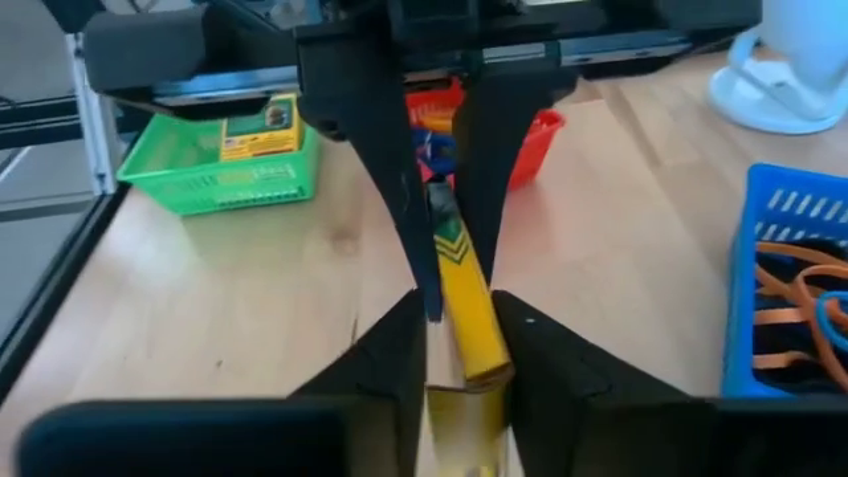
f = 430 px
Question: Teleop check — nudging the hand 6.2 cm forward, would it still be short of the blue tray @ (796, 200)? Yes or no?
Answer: yes

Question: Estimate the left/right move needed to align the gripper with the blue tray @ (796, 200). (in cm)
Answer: right: 21.7 cm

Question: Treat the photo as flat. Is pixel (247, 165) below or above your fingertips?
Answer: above

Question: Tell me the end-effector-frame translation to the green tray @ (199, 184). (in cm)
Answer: left: 19.0 cm, down: 2.7 cm, forward: 24.0 cm

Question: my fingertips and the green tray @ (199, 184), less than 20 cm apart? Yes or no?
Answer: no

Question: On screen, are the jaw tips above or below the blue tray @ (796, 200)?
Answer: below

